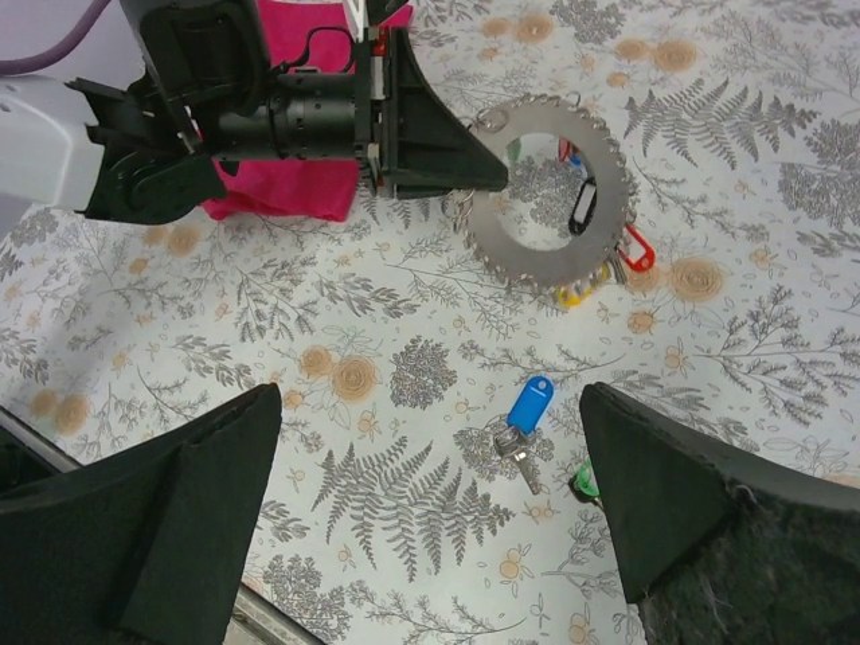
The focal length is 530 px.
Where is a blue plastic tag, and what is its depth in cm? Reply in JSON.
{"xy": [535, 397], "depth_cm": 39.6}
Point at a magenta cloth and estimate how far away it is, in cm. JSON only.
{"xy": [285, 187], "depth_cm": 51.6}
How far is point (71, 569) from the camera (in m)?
0.06
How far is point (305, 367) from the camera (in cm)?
46.4
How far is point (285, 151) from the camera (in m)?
0.36
